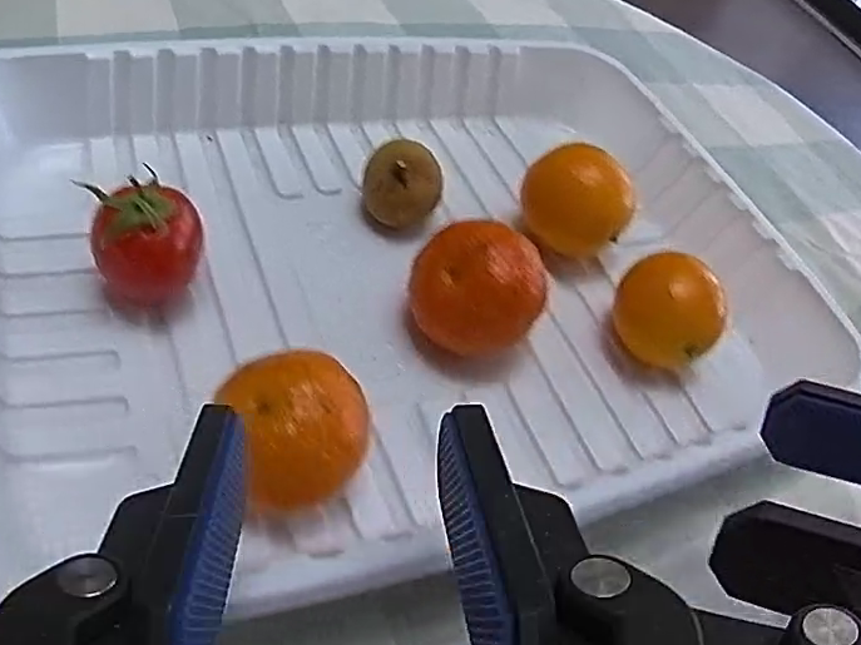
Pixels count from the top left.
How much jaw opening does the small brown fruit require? 2.7 centimeters
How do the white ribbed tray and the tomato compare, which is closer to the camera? The tomato
